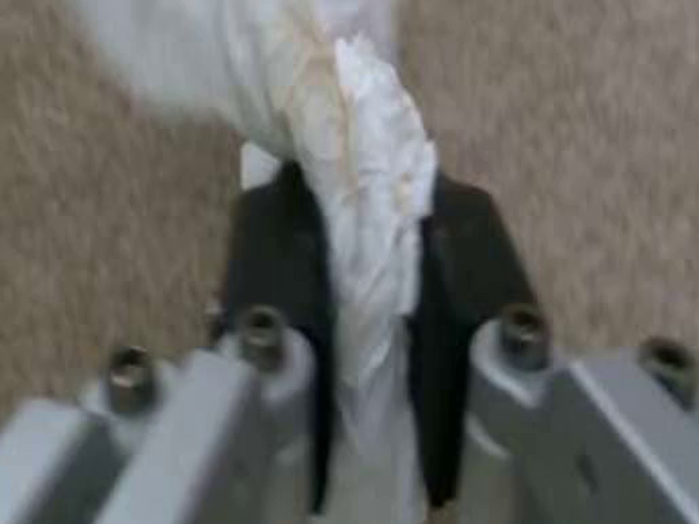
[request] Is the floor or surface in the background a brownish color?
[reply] Yes, it is brownish.
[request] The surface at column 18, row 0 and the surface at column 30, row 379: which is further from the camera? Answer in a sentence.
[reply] Comparing how far the surface at column 18, row 0 and the surface at column 30, row 379 are from the camera, the farther is the surface at column 18, row 0.
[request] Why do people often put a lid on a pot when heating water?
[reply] A lid traps heat and steam, so the water boils faster.
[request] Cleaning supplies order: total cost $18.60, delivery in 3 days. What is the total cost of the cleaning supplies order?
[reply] The total cost of the order is $18.60.
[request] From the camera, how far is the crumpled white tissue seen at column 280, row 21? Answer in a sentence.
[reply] From the lens, the crumpled white tissue seen at column 280, row 21 is about 4.3 inches away.
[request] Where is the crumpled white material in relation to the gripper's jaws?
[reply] Between the jaws
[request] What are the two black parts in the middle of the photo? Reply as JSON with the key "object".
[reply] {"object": "gripper fingers"}
